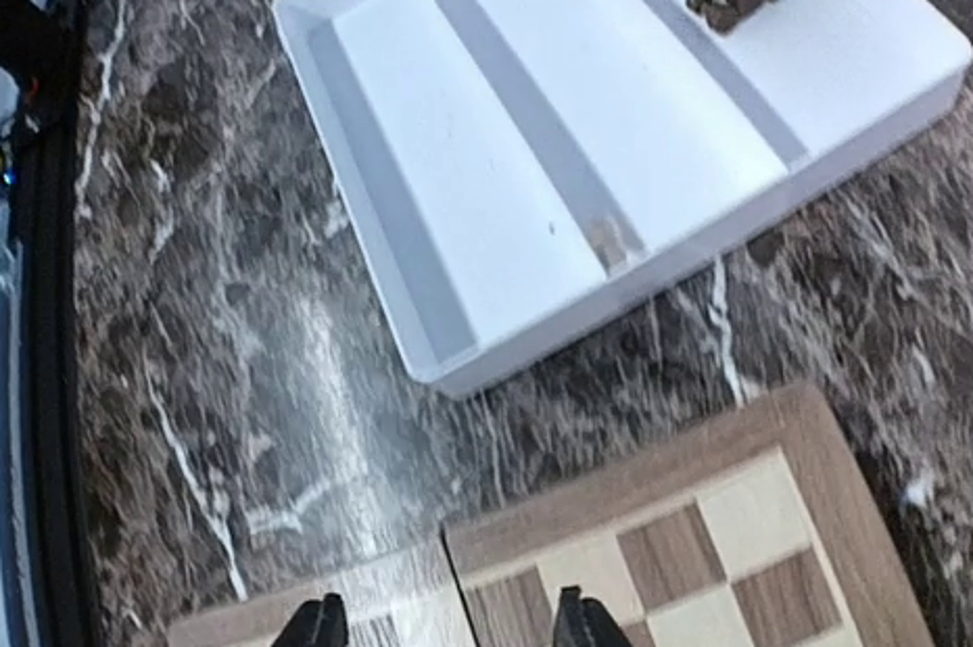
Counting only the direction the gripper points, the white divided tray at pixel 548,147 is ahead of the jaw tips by 10.0 inches.
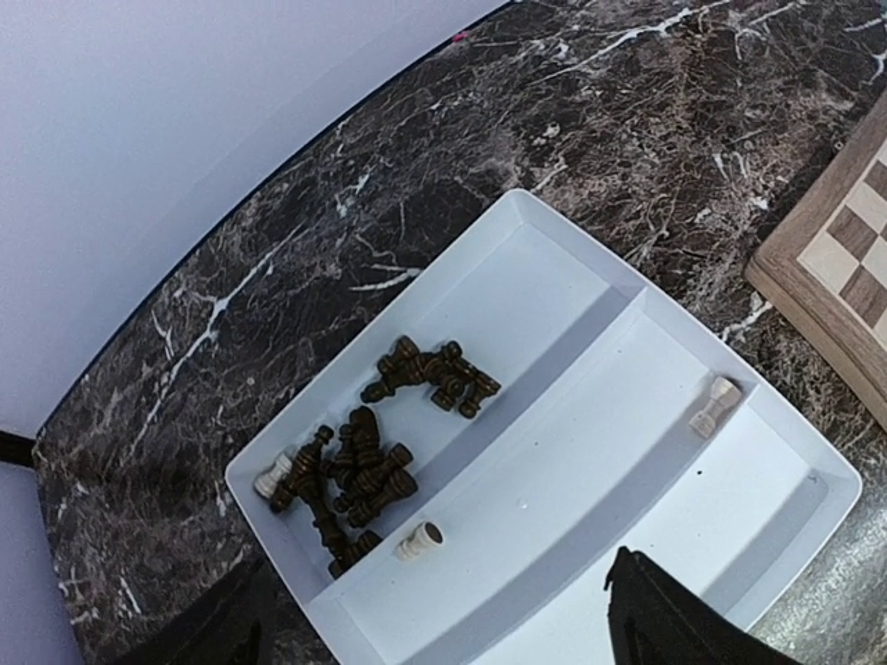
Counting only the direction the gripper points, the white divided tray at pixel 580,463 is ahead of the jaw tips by 5.3 inches.
